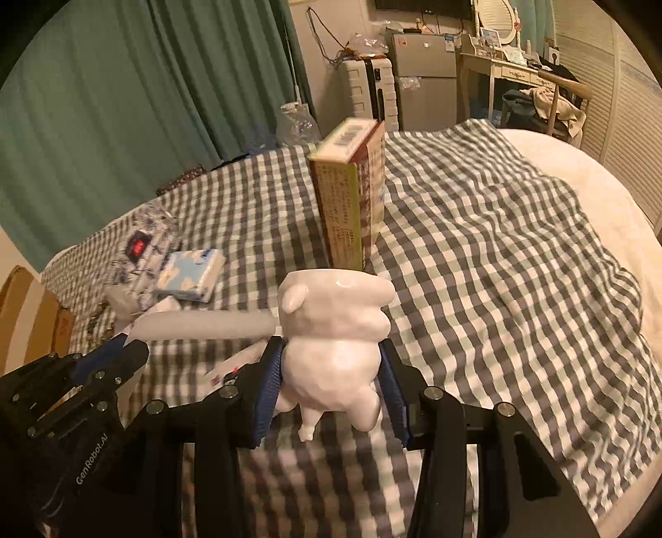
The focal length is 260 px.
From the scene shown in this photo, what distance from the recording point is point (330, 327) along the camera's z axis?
0.097m

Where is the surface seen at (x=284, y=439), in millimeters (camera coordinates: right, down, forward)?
(-28, 99, 132)

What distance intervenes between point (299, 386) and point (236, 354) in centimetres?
10.6

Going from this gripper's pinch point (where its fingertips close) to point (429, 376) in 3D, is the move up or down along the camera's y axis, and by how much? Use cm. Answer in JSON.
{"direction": "down", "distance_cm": 2.7}

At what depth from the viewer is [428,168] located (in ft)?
0.862

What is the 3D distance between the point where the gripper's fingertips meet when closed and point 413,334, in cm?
6.5

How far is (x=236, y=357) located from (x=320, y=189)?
135 mm

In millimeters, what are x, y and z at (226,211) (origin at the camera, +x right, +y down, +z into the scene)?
(-128, -81, 289)

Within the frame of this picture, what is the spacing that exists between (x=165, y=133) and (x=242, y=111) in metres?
0.600

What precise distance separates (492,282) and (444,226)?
0.063 meters

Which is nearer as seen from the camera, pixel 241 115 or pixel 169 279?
pixel 169 279

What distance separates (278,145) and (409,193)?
133.7 cm

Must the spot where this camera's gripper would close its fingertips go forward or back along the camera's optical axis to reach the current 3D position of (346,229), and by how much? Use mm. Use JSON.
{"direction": "forward", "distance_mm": 38}

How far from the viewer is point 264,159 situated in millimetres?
325

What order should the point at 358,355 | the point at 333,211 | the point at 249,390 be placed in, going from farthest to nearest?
the point at 333,211 > the point at 358,355 > the point at 249,390

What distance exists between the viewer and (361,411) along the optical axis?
0.320 feet

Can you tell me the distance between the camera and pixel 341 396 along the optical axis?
0.093 meters

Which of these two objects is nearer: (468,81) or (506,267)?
(506,267)

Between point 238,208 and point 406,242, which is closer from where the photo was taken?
point 406,242

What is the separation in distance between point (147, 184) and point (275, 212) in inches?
50.96

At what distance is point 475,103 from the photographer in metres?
1.294

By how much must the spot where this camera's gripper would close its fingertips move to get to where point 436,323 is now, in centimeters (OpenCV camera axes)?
(7.2, -0.4, 3.5)

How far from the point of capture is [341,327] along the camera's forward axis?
0.098 meters

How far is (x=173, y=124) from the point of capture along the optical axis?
1259mm

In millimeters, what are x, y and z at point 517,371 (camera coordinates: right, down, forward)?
(132, 66, 136)

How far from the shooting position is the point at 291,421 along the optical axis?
14.2cm

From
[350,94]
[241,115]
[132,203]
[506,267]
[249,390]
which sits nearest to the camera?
[249,390]
